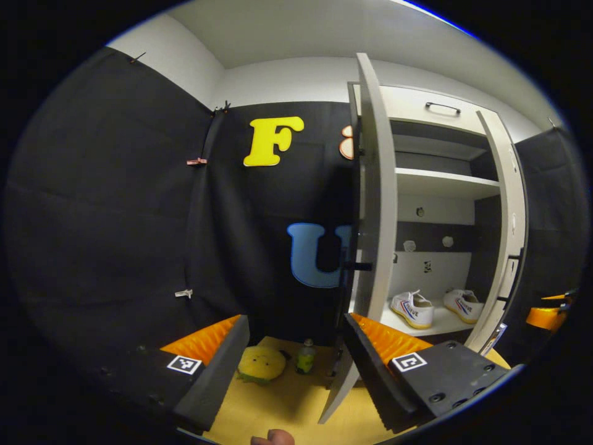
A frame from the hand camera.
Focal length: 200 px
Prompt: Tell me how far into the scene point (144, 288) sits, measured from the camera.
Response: 22.6 inches.

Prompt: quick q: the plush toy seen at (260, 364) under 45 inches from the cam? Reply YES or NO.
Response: YES.

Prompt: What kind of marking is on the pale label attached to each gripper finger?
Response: Each label has a black-and-white square marker pattern printed on it.

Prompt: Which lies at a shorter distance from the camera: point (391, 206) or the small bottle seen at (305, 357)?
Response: Point (391, 206).

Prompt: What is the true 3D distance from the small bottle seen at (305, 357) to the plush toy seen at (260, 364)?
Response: 6.4 inches.

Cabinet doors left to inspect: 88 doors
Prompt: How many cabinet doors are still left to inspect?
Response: 88 doors

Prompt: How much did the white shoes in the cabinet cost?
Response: The photo can't tell that

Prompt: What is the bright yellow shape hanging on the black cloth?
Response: The letter F

